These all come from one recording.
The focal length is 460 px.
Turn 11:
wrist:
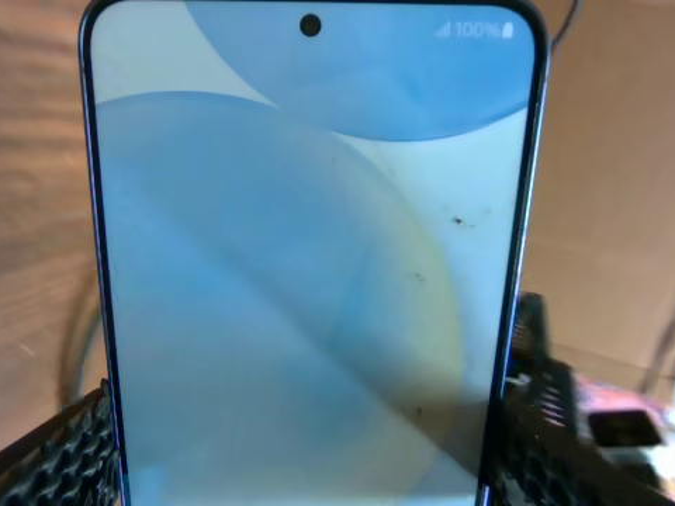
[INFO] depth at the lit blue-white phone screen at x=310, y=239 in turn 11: 8 cm
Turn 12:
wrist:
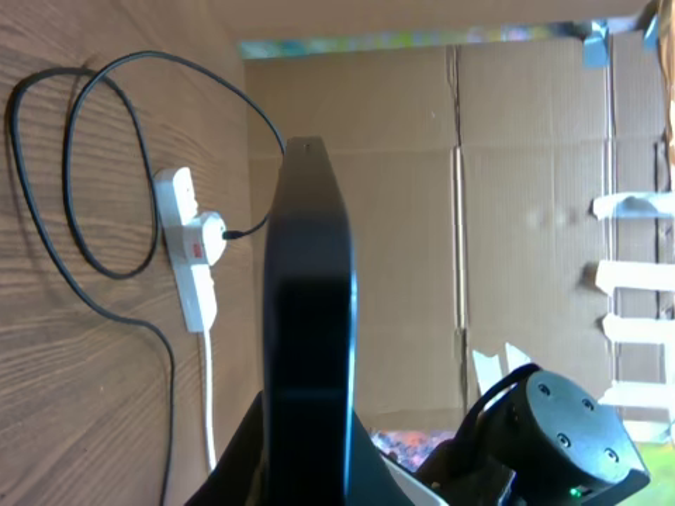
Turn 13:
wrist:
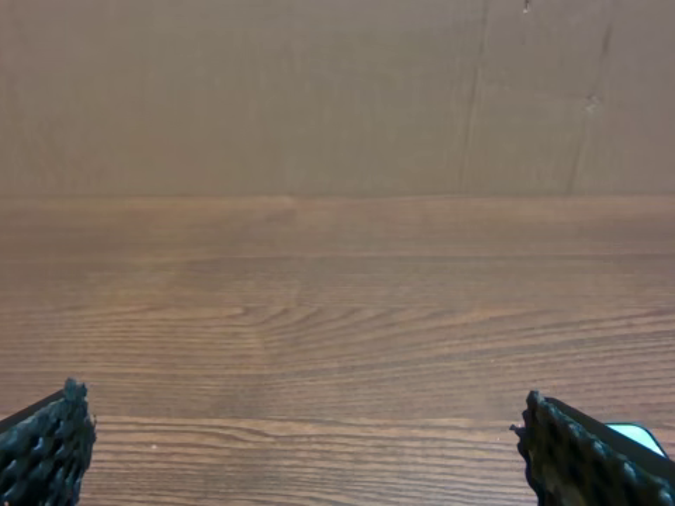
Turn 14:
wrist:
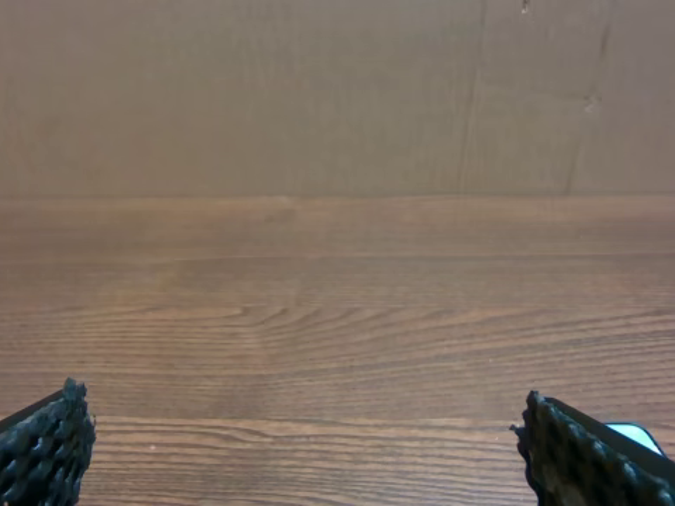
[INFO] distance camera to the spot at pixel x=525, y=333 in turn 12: 98 cm
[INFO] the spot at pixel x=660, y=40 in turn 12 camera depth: 96 cm
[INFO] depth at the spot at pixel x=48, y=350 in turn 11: 17 cm
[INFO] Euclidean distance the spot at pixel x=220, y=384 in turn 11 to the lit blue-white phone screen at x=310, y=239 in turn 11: 3 cm
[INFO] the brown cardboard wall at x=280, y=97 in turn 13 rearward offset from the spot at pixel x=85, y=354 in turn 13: 22 cm
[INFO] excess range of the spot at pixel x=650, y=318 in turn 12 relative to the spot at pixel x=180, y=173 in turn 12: 48 cm
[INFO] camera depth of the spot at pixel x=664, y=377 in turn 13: 34 cm
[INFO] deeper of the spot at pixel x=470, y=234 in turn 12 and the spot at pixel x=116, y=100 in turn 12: the spot at pixel x=470, y=234 in turn 12
